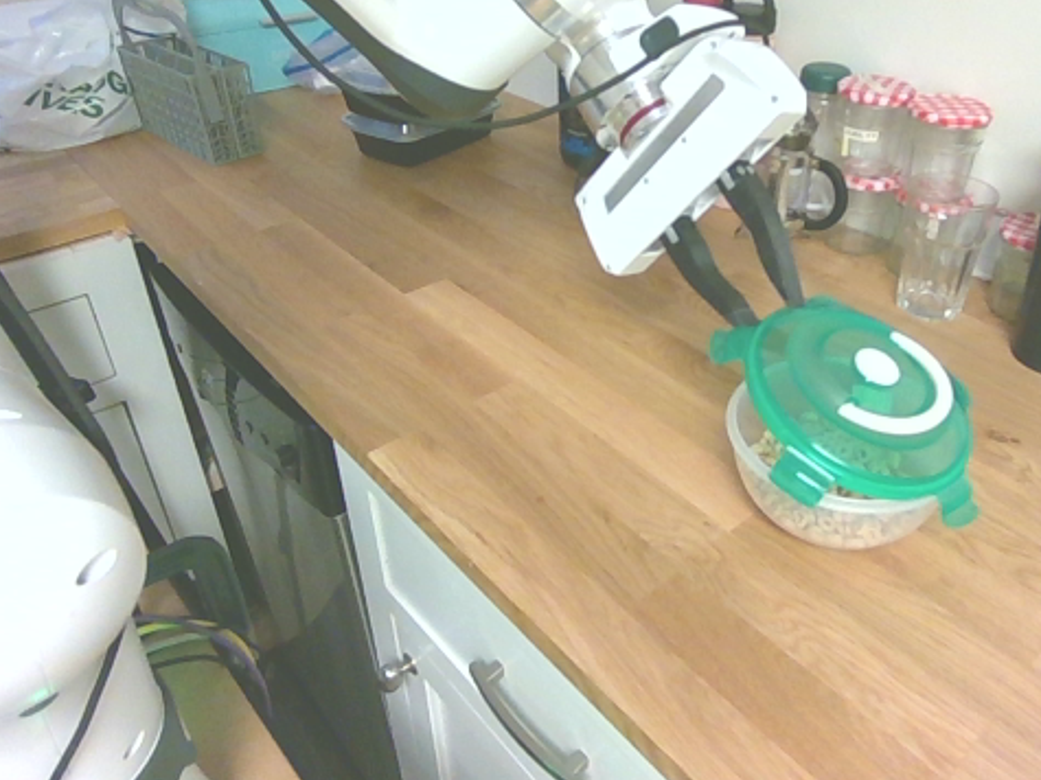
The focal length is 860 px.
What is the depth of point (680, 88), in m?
0.577
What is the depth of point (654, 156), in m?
0.607
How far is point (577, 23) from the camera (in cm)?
58.2
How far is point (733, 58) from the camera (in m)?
0.542
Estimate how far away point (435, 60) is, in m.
0.552
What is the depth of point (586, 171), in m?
0.670
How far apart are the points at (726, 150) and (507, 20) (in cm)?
16.3
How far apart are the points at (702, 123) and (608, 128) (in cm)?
7.5
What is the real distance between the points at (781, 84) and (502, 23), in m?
0.180
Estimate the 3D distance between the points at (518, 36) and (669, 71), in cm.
10.2
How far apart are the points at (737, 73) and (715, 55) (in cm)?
2.0
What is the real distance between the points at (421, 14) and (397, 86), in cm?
4.9
